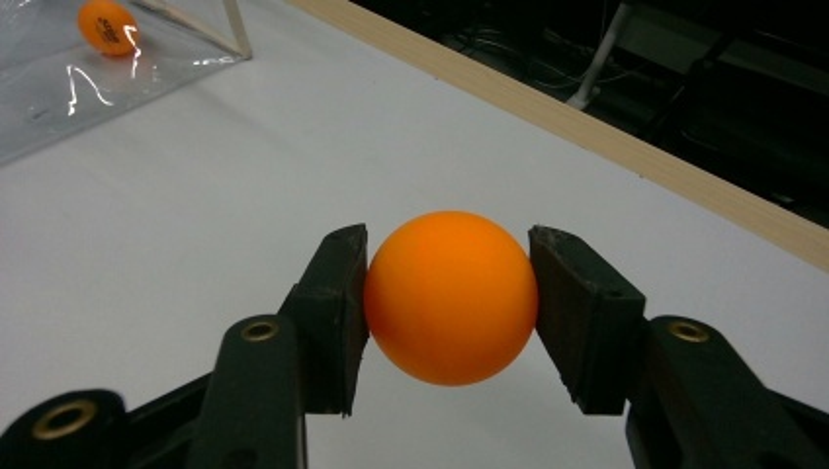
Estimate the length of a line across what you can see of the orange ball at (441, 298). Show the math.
Actual span ≈ 3.6 cm
Opposite edges: (364, 298), (536, 298)
Apparent span = 536 - 364 = 172 px
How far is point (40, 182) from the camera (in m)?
0.259
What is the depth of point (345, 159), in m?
0.308
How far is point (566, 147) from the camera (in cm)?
34.7
